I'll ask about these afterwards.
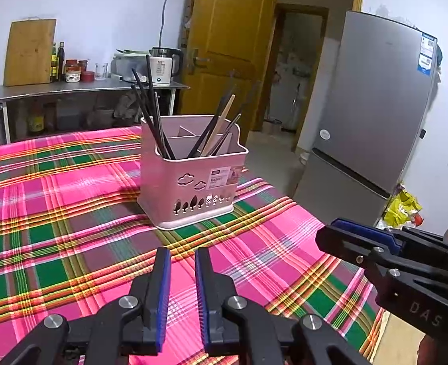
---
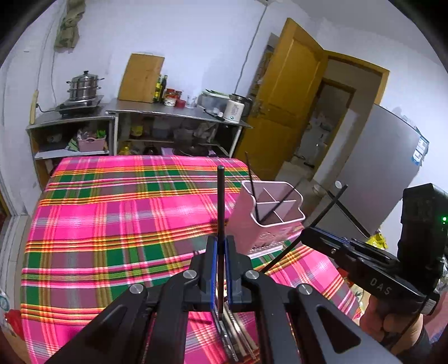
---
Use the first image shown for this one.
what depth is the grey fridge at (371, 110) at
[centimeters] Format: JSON {"result_cm": 94.7}
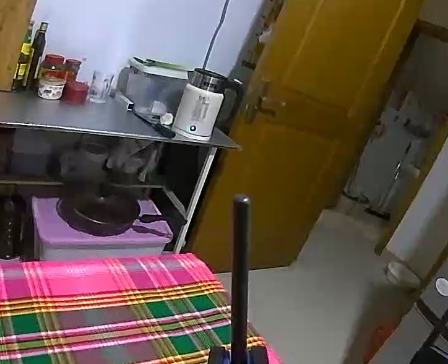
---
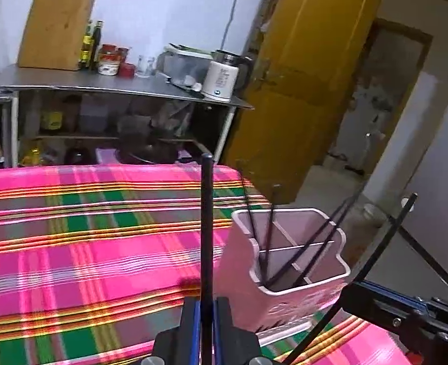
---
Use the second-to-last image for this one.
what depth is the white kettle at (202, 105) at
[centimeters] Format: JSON {"result_cm": 129.9}
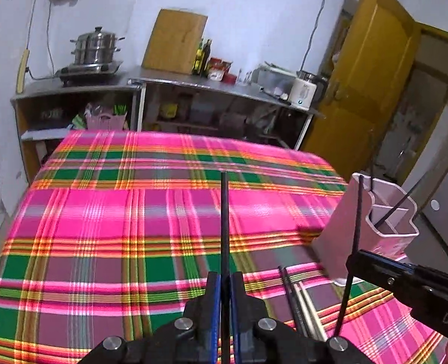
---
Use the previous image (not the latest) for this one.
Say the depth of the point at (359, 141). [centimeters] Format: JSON {"result_cm": 383.5}
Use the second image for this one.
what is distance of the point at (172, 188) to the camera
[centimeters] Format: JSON {"result_cm": 46.9}
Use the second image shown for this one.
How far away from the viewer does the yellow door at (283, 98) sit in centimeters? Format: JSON {"result_cm": 146.9}
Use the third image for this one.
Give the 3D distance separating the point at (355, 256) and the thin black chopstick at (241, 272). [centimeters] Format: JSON {"result_cm": 290.8}
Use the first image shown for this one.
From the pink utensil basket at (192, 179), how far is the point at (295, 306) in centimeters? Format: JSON {"result_cm": 21.8}
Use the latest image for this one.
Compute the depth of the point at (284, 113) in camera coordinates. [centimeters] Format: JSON {"result_cm": 172.6}
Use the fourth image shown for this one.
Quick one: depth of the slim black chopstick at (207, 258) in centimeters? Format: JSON {"result_cm": 10.8}
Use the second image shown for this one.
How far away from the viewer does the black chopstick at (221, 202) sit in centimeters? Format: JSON {"result_cm": 10.8}
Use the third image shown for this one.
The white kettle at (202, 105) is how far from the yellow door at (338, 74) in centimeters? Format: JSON {"result_cm": 74.8}
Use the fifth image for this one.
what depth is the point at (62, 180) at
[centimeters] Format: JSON {"result_cm": 33.0}
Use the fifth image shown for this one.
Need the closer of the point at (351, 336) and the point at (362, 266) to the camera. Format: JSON {"result": "point at (362, 266)"}
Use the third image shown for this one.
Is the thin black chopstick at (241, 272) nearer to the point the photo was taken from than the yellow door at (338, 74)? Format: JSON {"result": true}
